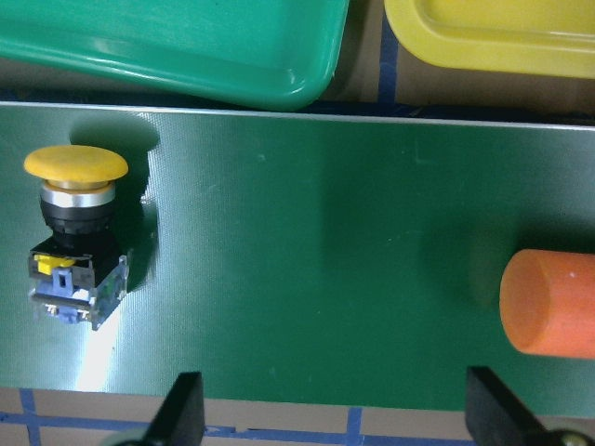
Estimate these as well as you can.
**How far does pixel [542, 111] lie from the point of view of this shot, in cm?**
Roughly 25.2 centimeters from the viewpoint.

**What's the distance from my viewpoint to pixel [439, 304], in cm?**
That's 21.2 centimeters.

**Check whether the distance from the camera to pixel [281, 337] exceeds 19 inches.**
No.

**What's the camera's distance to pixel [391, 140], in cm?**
Estimated at 19.2 centimeters.

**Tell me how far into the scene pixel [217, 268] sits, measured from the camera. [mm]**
Roughly 211 millimeters.

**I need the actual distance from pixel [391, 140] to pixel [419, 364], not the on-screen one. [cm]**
Straight line: 11.5 centimeters.

